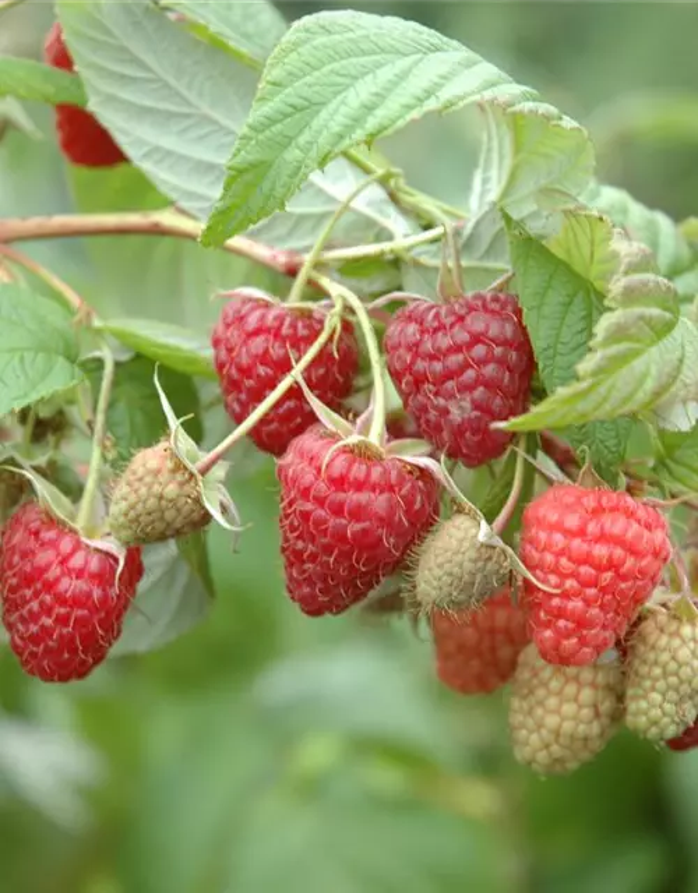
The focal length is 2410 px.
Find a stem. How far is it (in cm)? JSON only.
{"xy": [97, 443], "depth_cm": 33.7}
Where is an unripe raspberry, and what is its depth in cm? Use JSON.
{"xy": [563, 712], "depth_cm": 33.3}
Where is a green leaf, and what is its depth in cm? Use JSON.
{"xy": [344, 103], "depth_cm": 30.3}
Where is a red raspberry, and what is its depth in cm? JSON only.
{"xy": [346, 519], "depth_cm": 31.5}
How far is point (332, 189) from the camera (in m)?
0.381
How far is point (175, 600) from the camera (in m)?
0.381
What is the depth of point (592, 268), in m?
0.325
